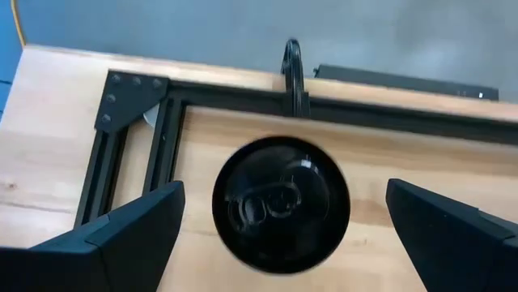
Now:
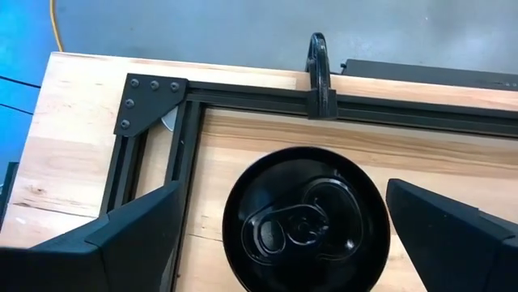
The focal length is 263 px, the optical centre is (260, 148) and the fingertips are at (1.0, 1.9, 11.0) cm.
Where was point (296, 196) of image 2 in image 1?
[275, 177]
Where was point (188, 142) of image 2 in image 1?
[169, 137]
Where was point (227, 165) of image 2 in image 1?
[207, 161]
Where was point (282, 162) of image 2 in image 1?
[263, 148]
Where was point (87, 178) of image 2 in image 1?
[64, 172]
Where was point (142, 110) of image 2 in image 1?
[123, 106]
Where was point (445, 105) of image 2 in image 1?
[408, 108]
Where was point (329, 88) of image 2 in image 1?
[303, 91]
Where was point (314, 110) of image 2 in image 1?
[289, 110]
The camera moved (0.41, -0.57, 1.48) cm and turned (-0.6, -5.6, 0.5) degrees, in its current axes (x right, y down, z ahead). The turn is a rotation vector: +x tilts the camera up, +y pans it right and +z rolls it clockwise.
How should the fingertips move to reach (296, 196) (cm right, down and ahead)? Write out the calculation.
Match in image 1: (275, 177)
Lens distortion: small
With the camera's turn undone = (275, 177) rotated by (0.6, 5.6, -0.5) degrees = (301, 174)
Parallax in y = 174 − 196 = -22 px
Pixels from centre = 174 − 148 = 26 px
Depth = (focal length × move down − pixels from centre × move ahead) ÷ parallax = (263 × (-0.57) − 26 × 1.48) ÷ (-22) = (-149.91 − 38.48) ÷ (-22) = -188.39 ÷ (-22) = 8.6 cm
Right of the camera = (x − centre x) × depth ÷ focal length = (296 − 260) × 8.6 ÷ 263 = 1.2 cm
Down from the camera = (y − centre y) × depth ÷ focal length = (196 − 148) × 8.6 ÷ 263 = 1.6 cm
Offset = (right, down, depth) − fingertips = (1.2, 1.6, 8.6) − (1.0, 1.9, 11.0) = (0.2, -0.3, -2.4) cm
Between the fingers? maybe
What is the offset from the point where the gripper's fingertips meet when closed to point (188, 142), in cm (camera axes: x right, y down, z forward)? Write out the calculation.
Match in image 1: (169, 137)
Lens distortion: small
With the camera's turn undone = (169, 137) rotated by (0.6, 5.6, -0.5) degrees = (197, 135)
Parallax in x = 197 − 188 = 9 px, too small to triangulate
Estimated depth ≈ 22.9 cm
Right of the camera = (x − centre x) × depth ÷ focal length = (188 − 260) × 22.9 ÷ 263 = -6.3 cm
Down from the camera = (y − centre y) × depth ÷ focal length = (142 − 148) × 22.9 ÷ 263 = -0.5 cm
Offset = (right, down, depth) − fingertips = (-6.3, -0.5, 22.9) − (1.0, 1.9, 11.0) = (-7.3, -2.4, 11.9) cm
Between the fingers? no
